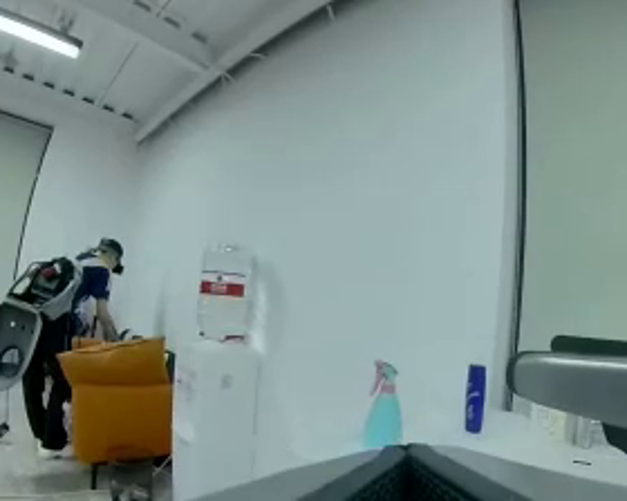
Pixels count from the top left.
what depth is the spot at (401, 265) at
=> ~1083 millimeters
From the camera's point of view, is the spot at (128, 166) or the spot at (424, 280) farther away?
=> the spot at (128, 166)
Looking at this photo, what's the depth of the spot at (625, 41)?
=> ~763 millimeters
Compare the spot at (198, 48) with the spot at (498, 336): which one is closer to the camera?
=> the spot at (498, 336)
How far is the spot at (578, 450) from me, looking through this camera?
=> ~520 millimeters
